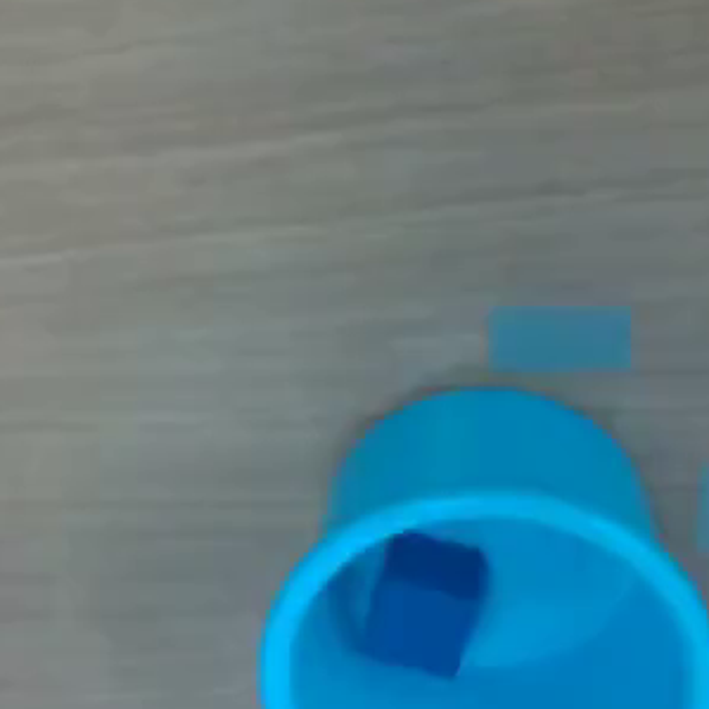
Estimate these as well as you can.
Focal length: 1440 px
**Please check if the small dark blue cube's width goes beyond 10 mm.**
Yep.

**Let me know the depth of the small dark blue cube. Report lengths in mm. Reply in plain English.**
Around 353 mm.

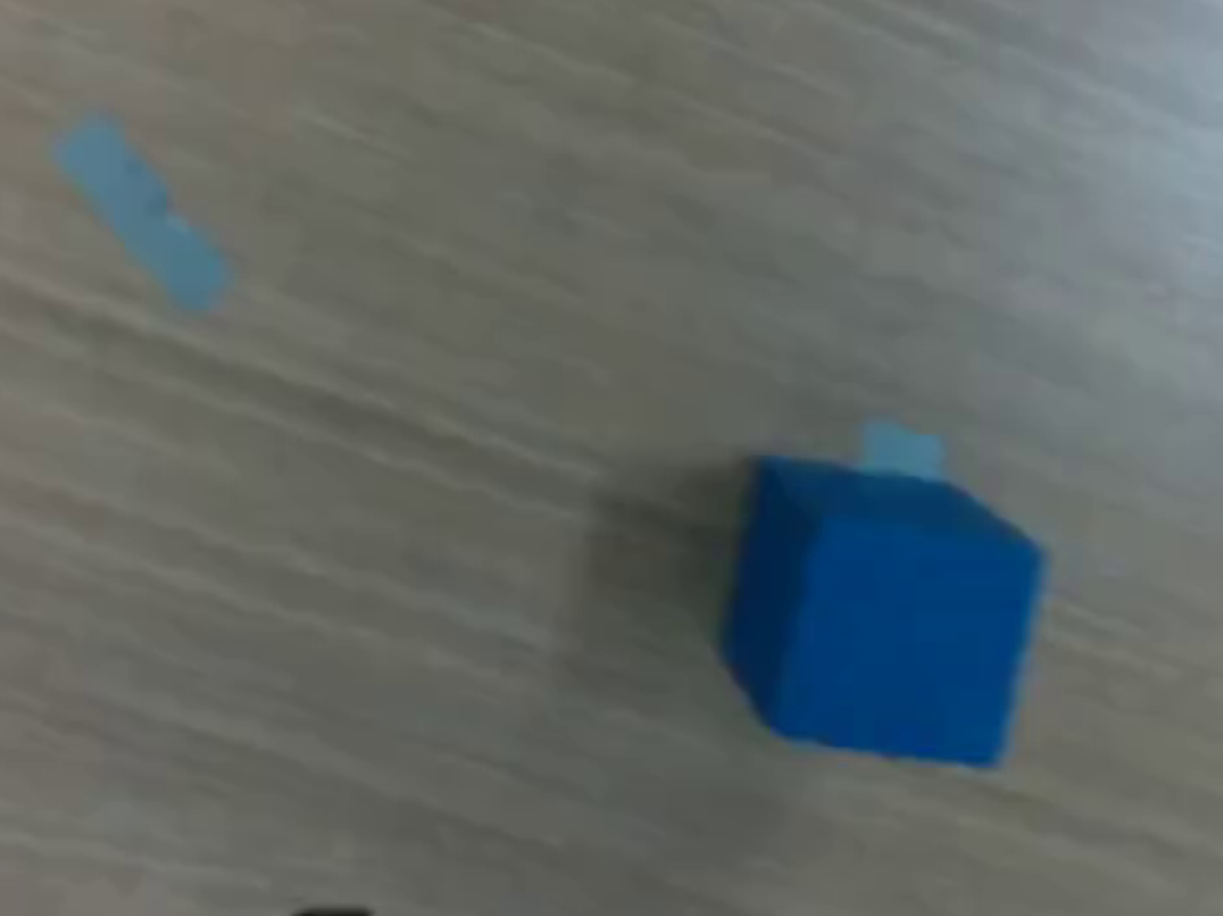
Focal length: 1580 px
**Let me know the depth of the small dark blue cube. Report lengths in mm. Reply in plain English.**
Around 166 mm.

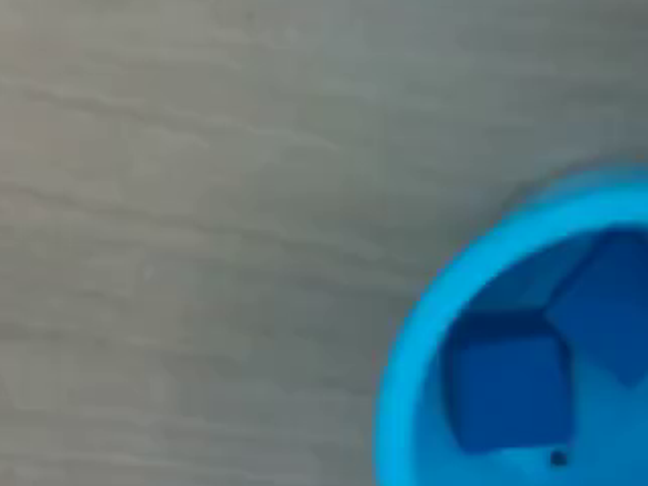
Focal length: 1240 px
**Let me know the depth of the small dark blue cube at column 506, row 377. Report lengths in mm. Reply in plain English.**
Around 275 mm.

